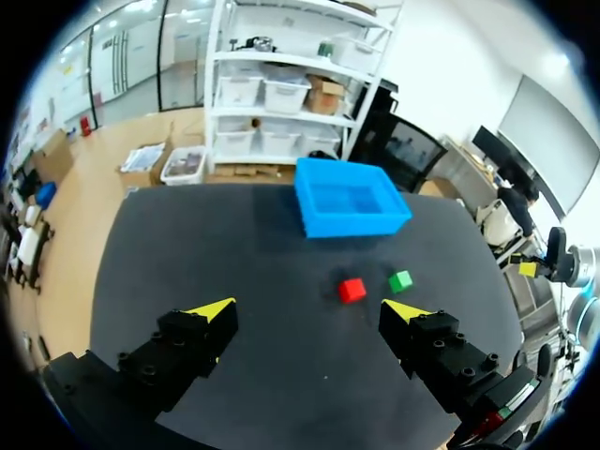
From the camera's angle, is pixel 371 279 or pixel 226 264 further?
pixel 371 279

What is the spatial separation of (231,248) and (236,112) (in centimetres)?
116.7

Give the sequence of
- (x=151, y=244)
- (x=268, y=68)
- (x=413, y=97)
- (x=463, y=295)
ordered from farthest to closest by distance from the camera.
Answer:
(x=413, y=97) → (x=268, y=68) → (x=463, y=295) → (x=151, y=244)

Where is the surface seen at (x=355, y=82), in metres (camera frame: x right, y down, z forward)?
(0.424, -1.314, 1.383)

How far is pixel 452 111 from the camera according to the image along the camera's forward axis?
5.400 feet

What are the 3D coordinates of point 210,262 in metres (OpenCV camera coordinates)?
(-0.157, 0.054, 0.286)

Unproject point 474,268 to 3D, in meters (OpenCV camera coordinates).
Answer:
(0.522, 0.123, 0.449)

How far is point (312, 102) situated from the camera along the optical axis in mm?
1203

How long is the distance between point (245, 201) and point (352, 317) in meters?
0.30

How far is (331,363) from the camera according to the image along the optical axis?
0.24 meters

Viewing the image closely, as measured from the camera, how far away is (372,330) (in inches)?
11.24

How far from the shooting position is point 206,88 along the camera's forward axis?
90.0 centimetres

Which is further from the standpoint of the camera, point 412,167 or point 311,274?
point 412,167

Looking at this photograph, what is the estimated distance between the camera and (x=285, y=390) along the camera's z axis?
7.93 inches

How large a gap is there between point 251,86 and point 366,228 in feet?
3.98

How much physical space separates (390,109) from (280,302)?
1866 mm

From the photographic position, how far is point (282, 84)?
967mm

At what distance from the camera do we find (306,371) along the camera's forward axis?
225mm

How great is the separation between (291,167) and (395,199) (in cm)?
134.5

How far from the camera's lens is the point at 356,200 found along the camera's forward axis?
1.556 feet

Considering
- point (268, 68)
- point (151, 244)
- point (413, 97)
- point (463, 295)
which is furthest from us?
point (413, 97)

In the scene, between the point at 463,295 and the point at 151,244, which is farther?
the point at 463,295

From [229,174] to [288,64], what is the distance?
0.98 metres
